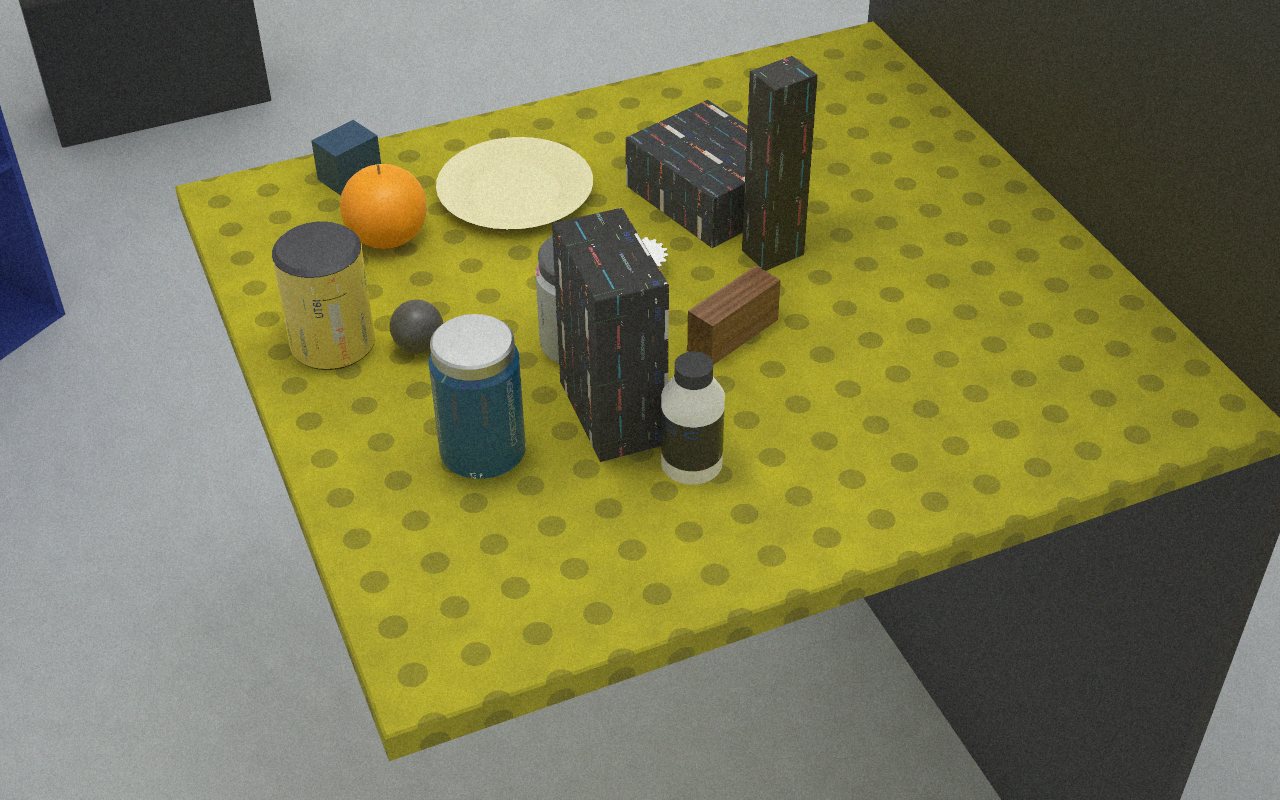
[request] The block near <734, 314> — how long is it? [centimeters] Roughly is fine. Reply in plain English.
[reply] I'd say 10 cm.
[request] The jar near <477, 396> — how long is it? [centimeters] Roughly is fine. Reply in plain English.
[reply] I'd say 13 cm.
[request] the depth at the jar near <477, 396>? [centimeters] Roughly is fine. Reply in plain English.
[reply] That's 129 cm.
[request] Looking at the jar near <477, 396>, how wide is it? [centimeters] Roughly is fine. Reply in plain English.
[reply] It measures about 7 cm.
[request] Can you estimate how wide the block near <734, 314> actually is? [centimeters] Roughly is fine. Reply in plain English.
[reply] That'd be about 5 cm.
[request] The ball near <414, 325> and the jar near <477, 396>: distance? [centimeters] Roughly is fine. Reply in plain English.
[reply] About 17 cm.
